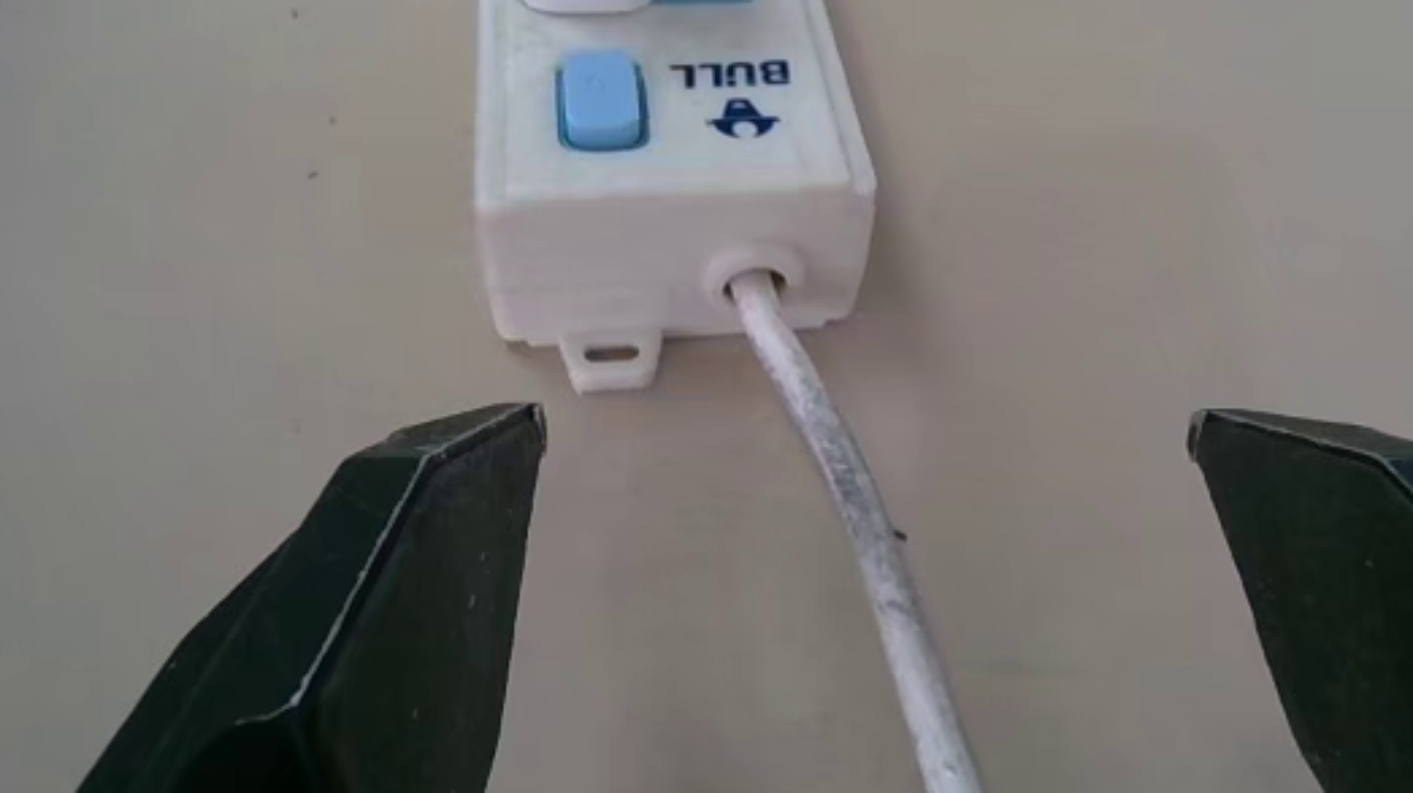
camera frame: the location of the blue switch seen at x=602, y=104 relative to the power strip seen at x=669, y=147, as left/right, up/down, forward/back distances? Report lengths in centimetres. 1.0 centimetres left, 0.6 centimetres up, 0.0 centimetres back
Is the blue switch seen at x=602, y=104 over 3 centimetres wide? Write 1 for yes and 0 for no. 0
